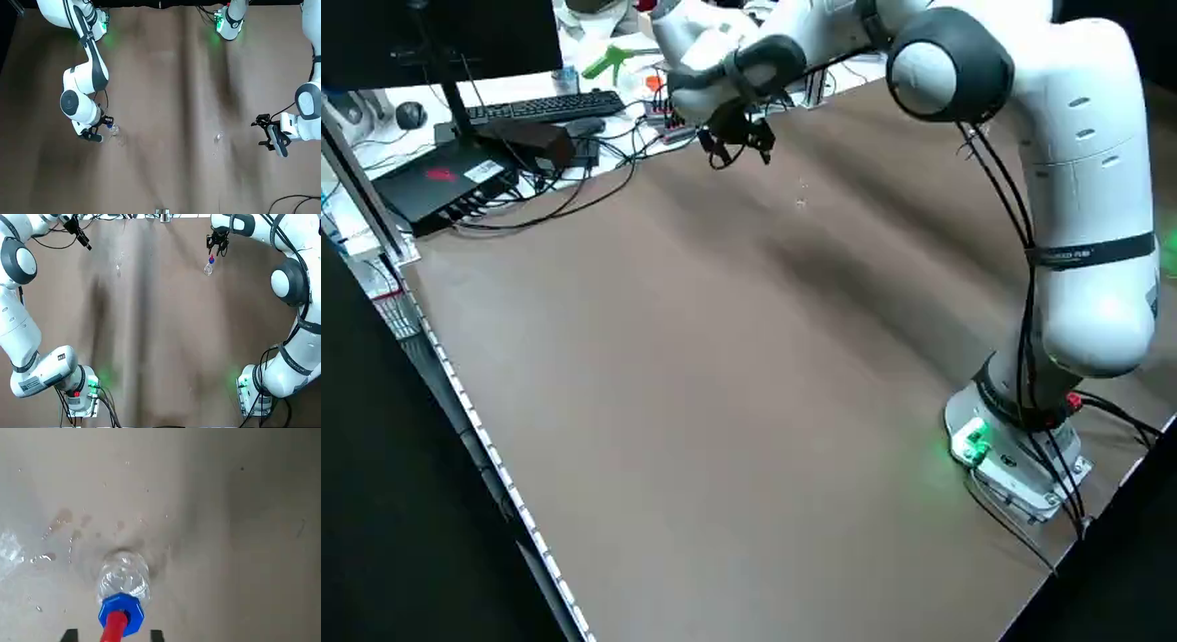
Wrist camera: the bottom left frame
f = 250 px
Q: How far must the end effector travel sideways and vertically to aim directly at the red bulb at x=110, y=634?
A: About 0.4 centimeters left and 0.0 centimeters up.
